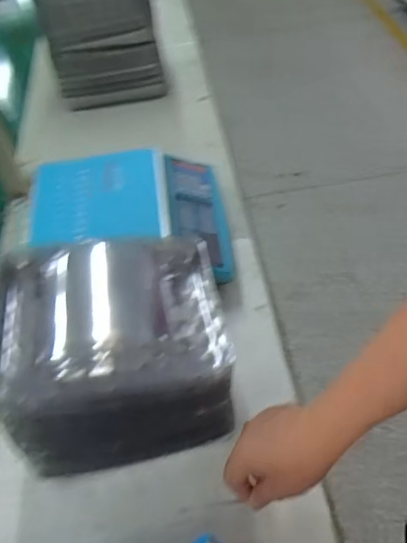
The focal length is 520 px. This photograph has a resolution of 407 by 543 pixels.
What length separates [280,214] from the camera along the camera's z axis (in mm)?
1896

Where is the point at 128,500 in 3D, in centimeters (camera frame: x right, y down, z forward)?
(-8.9, 27.3, 63.0)

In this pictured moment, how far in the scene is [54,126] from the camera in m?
1.25

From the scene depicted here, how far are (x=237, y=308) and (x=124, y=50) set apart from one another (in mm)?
660

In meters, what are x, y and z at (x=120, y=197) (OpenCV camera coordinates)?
(-0.131, -0.118, 0.823)

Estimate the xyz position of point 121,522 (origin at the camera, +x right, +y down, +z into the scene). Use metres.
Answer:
(-0.095, 0.291, 0.616)

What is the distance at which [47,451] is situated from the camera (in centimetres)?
57.8

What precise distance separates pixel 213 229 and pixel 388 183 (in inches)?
54.89

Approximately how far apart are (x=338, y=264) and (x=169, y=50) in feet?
2.91

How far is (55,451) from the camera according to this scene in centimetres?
57.5

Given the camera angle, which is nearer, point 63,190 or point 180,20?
point 63,190

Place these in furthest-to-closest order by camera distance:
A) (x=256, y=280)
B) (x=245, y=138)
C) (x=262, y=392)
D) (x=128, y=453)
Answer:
(x=245, y=138)
(x=256, y=280)
(x=262, y=392)
(x=128, y=453)

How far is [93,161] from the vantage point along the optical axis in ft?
2.88

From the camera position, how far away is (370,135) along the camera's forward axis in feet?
7.12

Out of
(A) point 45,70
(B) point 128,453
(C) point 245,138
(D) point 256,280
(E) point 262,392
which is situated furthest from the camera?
(C) point 245,138

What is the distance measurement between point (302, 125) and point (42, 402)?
6.266 ft

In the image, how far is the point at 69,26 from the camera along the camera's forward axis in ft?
3.48

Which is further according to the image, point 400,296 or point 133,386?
point 400,296

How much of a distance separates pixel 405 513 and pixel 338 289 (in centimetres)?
68.2

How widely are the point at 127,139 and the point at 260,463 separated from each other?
0.94m

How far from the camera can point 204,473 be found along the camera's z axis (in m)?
0.65

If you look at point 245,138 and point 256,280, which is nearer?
point 256,280

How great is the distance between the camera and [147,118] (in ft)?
3.99
